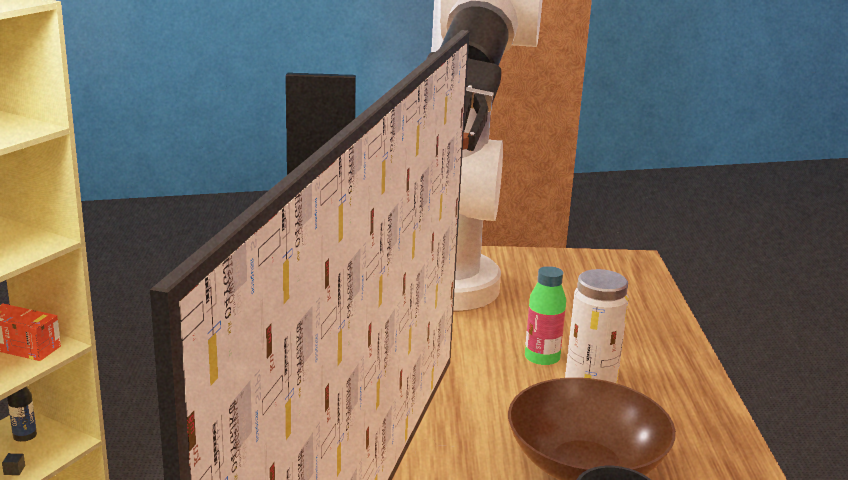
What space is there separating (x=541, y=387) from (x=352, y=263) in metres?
0.51

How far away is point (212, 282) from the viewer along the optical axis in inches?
17.80

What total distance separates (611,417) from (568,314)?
281mm

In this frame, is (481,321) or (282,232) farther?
(481,321)

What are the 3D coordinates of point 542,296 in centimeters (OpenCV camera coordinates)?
(14.1, 6.7, 121.7)

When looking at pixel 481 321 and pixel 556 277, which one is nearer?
pixel 556 277

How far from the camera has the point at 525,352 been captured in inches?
49.72

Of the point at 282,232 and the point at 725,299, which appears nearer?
the point at 282,232

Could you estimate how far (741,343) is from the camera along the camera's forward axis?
3.27 meters

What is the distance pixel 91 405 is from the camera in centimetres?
220.1

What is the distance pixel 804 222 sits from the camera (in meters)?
4.25

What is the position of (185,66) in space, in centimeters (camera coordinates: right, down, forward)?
(-94.5, -68.8, 404.6)

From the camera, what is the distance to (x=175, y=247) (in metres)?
3.77

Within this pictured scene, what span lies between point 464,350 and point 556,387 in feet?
0.60

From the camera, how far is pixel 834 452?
8.953ft

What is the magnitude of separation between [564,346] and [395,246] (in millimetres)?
590

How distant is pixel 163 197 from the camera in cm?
422.1
